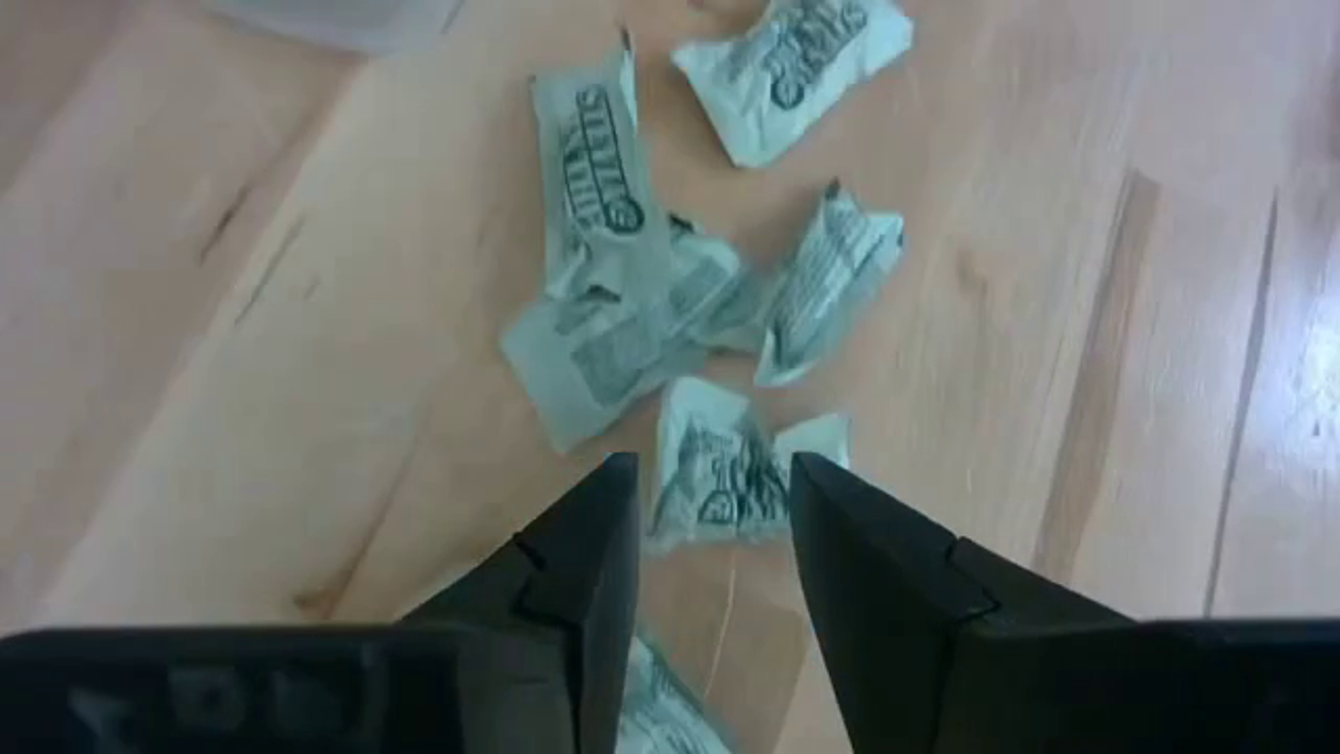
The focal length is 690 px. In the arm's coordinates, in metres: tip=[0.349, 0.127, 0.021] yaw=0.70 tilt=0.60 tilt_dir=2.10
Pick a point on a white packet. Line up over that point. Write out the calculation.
White packet: pixel (723, 463)
Going straight down, the gripper lands at: (711, 497)
Error right in the picture ≈ 0.002 m
Error up in the picture ≈ 0.006 m
Picture right, in the arm's axes = (cos(yaw), sin(yaw)) = (cos(0.70), sin(0.70)) = (0.765, 0.644)
Picture up, in the arm's axes = (-sin(yaw), cos(yaw)) = (-0.644, 0.765)
Move = error right * picture right + error up * picture up = 0.002 * (0.765, 0.644) + 0.006 * (-0.644, 0.765) = (-0.002, 0.006) m
Target = tip + move = (0.349, 0.127) + (-0.002, 0.006) = (0.347, 0.133) m
Length of the move = sqrt((-0.002)^2 + 0.006^2) = 0.006 m
Already lined up (within 0.02 m)? 0.006 < 0.02, so yes
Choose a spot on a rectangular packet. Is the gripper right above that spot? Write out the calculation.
Rectangular packet: pixel (849, 252)
Going straight down, the gripper lands at: (711, 497)
Error right in the picture ≈ 0.030 m
Error up in the picture ≈ 0.052 m
Picture right, in the arm's axes = (cos(yaw), sin(yaw)) = (cos(0.70), sin(0.70)) = (0.765, 0.644)
Picture up, in the arm's axes = (-sin(yaw), cos(yaw)) = (-0.644, 0.765)
Move = error right * picture right + error up * picture up = 0.030 * (0.765, 0.644) + 0.052 * (-0.644, 0.765) = (-0.011, 0.059) m
Target = tip + move = (0.349, 0.127) + (-0.011, 0.059) = (0.338, 0.186) m
Length of the move = sqrt((-0.011)^2 + 0.059^2) = 0.060 m
Lined up (within 0.02 m)? 0.060 >= 0.02, so no
